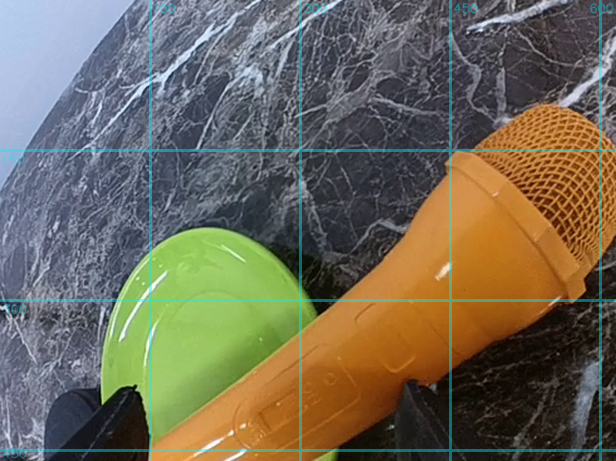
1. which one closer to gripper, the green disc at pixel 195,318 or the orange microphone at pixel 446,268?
Among the green disc at pixel 195,318 and the orange microphone at pixel 446,268, the end effector's fingertips are closer to the orange microphone.
